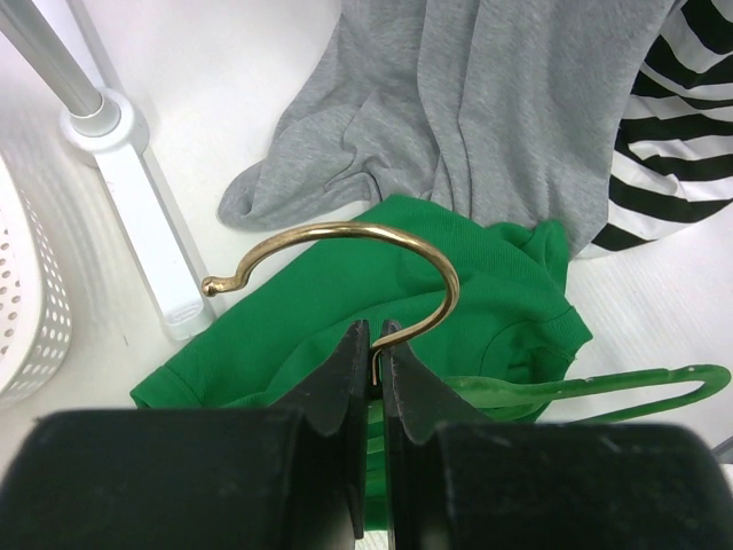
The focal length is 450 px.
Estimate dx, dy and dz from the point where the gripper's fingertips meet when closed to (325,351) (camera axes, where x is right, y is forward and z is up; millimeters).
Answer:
(-32, 150, -31)

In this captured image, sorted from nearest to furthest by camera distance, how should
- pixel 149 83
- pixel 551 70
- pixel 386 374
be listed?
pixel 386 374 < pixel 551 70 < pixel 149 83

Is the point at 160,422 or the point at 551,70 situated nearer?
the point at 160,422

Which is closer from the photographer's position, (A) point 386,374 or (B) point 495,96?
(A) point 386,374

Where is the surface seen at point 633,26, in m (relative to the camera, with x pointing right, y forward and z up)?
(0.138, 0.234, 0.131)

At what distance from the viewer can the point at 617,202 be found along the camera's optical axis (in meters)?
0.36

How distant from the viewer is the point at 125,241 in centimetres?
34.4

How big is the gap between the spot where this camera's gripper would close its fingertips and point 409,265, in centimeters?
17.2

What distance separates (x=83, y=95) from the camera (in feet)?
1.01

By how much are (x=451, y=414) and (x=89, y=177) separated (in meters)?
0.38

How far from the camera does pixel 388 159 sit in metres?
0.35

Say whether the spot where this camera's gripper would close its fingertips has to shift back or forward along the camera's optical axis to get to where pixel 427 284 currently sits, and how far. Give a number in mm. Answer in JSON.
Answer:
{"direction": "forward", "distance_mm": 168}

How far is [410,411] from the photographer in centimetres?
7.6

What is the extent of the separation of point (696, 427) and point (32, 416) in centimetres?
49.1

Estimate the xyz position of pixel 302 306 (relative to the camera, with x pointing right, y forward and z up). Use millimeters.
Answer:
(-50, 320, -22)

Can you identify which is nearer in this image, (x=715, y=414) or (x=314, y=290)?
(x=314, y=290)

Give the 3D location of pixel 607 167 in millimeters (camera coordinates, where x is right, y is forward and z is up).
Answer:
(177, 334, 81)

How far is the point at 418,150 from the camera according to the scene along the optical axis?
1.097ft

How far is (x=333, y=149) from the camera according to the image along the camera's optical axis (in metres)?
0.35

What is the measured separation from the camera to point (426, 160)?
333 millimetres

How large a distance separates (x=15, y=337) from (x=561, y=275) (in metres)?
0.36

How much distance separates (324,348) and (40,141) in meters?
0.29

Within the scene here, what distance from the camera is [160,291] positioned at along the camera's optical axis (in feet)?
1.04

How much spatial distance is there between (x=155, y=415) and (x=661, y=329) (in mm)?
417

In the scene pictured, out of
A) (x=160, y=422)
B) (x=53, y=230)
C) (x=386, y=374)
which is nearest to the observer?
(x=160, y=422)

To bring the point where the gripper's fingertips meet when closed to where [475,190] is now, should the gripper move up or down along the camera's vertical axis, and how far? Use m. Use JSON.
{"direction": "up", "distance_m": 0.080}

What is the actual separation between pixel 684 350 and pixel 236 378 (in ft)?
1.15
